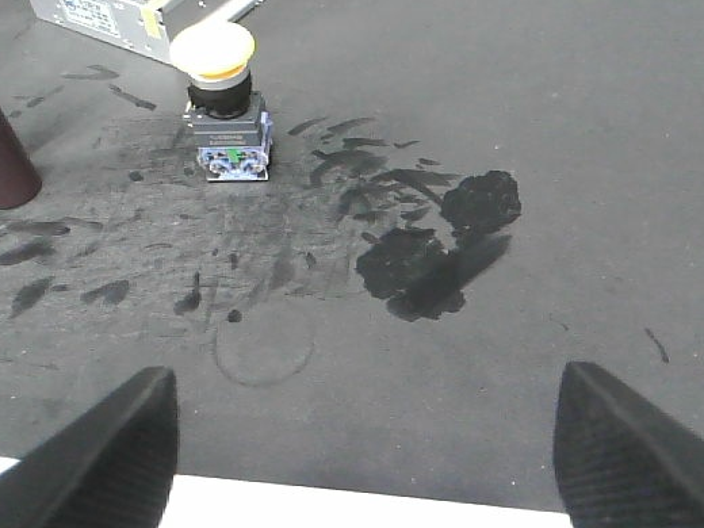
From this vantage point, how far off is the point at x=493, y=88, in cm? Roughly is fine. Use a full sentence.
The range from the camera to the point at x=493, y=88 is 40 centimetres.

Is the point at x=459, y=198 nearer the camera than the point at x=356, y=83, or is it the reverse? Use a full sentence.
The point at x=459, y=198 and the point at x=356, y=83 differ in depth, and the closer of them is the point at x=459, y=198.

what depth is the point at x=638, y=94 at
Answer in cm. Roughly is fine. Use a full sentence.
Measured from the camera, the point at x=638, y=94 is 39 centimetres away.

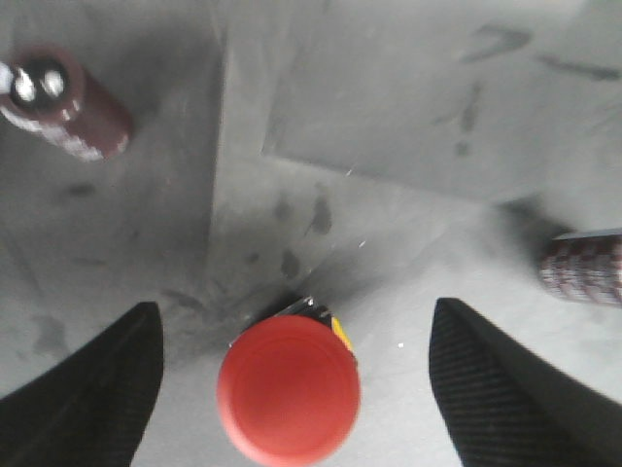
From this vantage point, how far off is the point at x=90, y=295, in cm? Roughly is fine. Use a full sentence.
The range from the camera to the point at x=90, y=295 is 21 centimetres.

what depth is the point at x=501, y=90 at
Answer in cm. Roughly is fine. Use a full sentence.
Measured from the camera, the point at x=501, y=90 is 23 centimetres away.

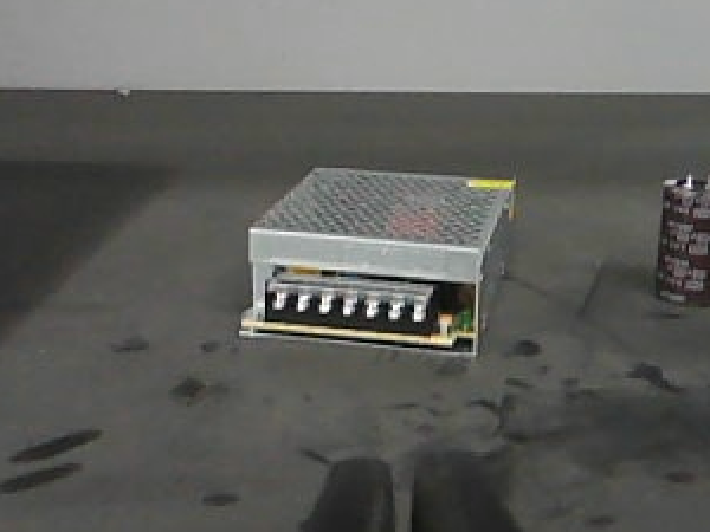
From this vantage point, how far off is the point at x=204, y=414, in cm? Roughly is fine. Use a full sentence.
The range from the camera to the point at x=204, y=414 is 41 centimetres.

what depth is the point at x=493, y=249 at
Answer in cm. Roughly is fine. Use a full sentence.
Measured from the camera, the point at x=493, y=249 is 49 centimetres away.

